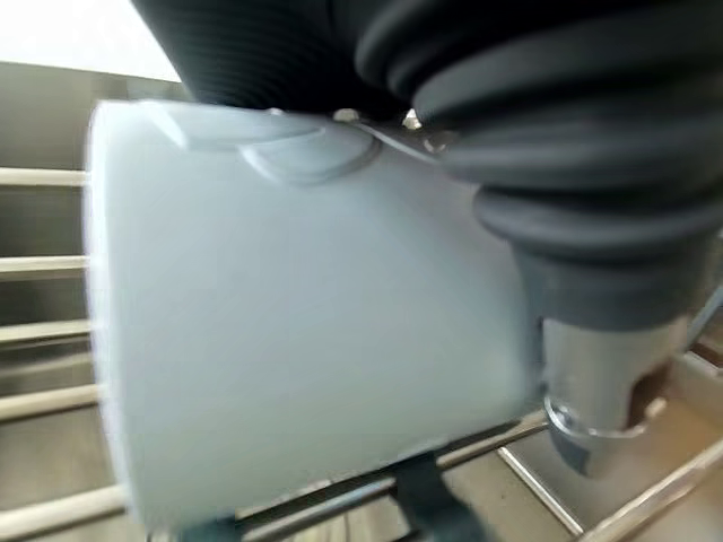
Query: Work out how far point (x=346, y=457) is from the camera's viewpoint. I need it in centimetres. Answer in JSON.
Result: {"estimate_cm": 6.8}
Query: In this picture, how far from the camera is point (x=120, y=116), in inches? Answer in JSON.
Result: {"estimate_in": 2.5}
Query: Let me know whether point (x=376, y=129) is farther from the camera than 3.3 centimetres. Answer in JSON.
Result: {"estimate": true}
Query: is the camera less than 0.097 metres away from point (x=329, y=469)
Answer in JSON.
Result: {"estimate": true}
